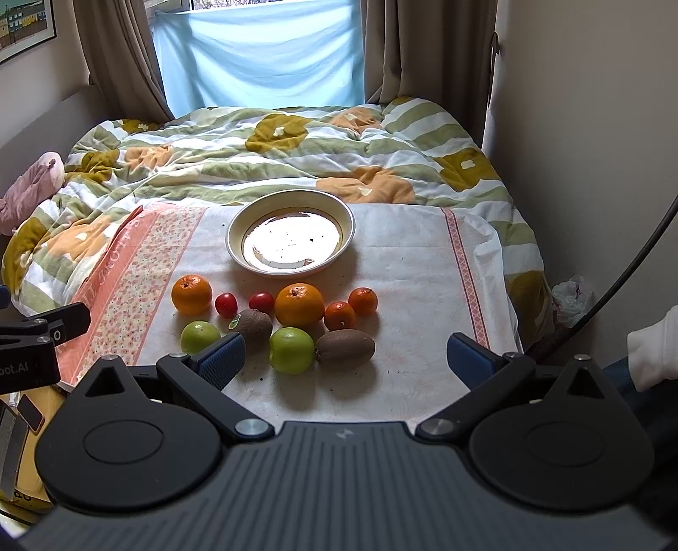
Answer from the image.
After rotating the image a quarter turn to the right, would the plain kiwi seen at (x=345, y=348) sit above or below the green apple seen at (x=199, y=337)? Below
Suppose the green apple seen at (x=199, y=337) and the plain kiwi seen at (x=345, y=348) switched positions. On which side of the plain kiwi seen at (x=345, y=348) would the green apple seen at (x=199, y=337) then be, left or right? Right
